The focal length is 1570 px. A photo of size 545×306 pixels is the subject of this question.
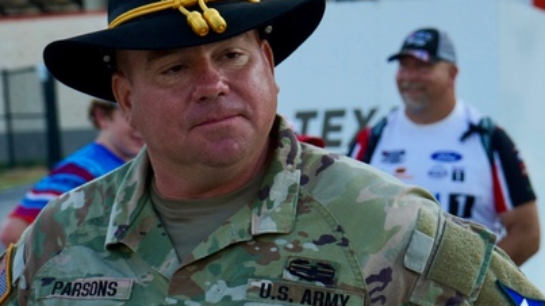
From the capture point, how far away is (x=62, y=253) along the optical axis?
315cm

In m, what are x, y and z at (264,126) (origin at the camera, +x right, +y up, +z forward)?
(-0.02, 0.05, 3.14)

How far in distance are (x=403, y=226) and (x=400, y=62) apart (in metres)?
4.68

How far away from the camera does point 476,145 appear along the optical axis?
24.2 ft

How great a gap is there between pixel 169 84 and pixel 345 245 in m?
0.51

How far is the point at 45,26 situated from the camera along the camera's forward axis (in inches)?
1362

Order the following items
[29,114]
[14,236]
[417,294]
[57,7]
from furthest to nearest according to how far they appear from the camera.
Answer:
[57,7] → [29,114] → [14,236] → [417,294]

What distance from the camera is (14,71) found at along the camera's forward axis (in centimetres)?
3435

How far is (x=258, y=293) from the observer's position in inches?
115

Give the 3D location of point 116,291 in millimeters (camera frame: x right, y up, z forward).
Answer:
(-295, -264, 3020)

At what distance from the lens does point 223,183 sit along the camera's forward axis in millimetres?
3121

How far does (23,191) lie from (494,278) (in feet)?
87.8

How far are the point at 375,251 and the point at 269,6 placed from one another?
574 millimetres

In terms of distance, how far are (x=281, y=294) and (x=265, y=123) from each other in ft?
1.29

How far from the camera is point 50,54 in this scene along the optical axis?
342cm

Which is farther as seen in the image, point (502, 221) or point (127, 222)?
point (502, 221)

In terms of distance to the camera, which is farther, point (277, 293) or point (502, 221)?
point (502, 221)

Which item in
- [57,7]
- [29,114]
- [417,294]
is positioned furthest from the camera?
[57,7]

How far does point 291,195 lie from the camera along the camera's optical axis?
119 inches

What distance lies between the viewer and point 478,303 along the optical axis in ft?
9.47

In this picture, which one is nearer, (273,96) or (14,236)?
(273,96)

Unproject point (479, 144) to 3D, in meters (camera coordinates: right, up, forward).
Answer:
(0.98, 0.04, 7.37)

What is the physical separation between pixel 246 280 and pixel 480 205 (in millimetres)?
4453
